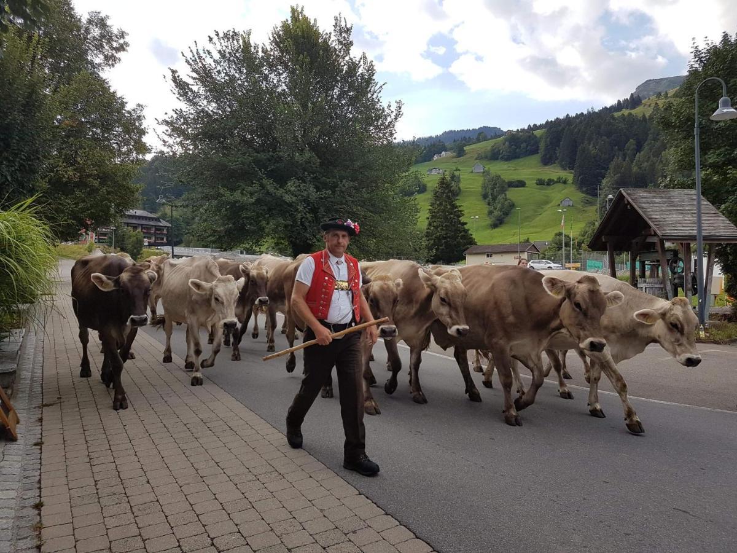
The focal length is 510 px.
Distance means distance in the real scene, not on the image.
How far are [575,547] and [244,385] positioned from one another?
5673 millimetres

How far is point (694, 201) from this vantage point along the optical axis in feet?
55.9

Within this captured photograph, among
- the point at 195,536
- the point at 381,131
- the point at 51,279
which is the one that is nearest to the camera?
the point at 195,536

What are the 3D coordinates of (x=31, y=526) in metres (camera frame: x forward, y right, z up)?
(3.58, -2.37, -1.76)

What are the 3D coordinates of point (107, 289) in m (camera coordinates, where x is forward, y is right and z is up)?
(6.93, -3.55, -0.17)

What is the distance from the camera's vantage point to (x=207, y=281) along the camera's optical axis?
9352 mm

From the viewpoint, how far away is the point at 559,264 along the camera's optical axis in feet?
220

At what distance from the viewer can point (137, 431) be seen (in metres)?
5.72

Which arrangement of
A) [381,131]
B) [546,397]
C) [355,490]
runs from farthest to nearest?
[381,131], [546,397], [355,490]

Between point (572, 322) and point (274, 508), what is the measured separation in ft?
13.0

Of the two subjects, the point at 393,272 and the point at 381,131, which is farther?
the point at 381,131

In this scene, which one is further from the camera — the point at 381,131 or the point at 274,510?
the point at 381,131

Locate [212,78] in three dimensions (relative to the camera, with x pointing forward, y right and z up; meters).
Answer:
(22.89, -6.99, 8.87)

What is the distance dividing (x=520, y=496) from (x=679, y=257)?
19.6 m

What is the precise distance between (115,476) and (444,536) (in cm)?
291

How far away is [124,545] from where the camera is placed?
10.9ft

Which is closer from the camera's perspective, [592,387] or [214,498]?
[214,498]

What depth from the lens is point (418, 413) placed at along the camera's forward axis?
6582mm

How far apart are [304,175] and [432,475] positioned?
18.8 meters

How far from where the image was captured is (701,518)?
3.78 m

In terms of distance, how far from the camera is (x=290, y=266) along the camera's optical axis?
10.2 meters

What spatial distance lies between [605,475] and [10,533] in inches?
184

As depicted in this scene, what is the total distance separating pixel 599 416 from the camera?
650cm
